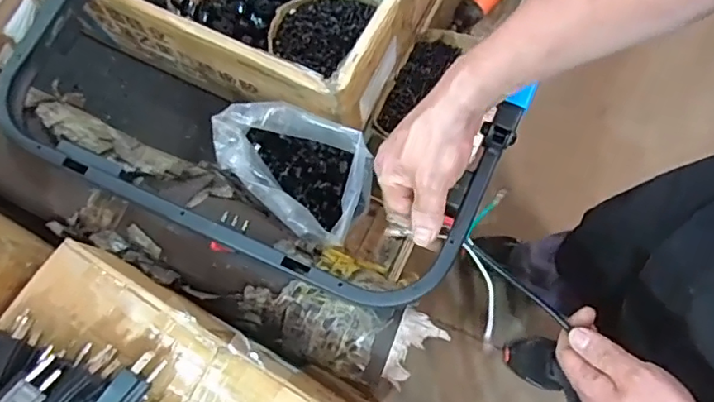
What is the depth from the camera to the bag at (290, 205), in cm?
65.6
